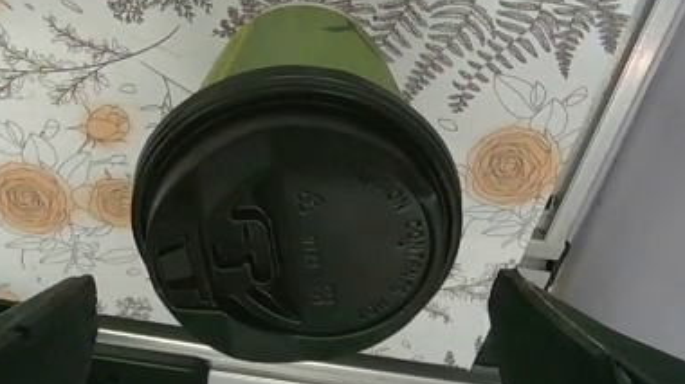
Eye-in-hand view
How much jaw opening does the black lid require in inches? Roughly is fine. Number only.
3

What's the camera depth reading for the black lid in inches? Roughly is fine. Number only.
7

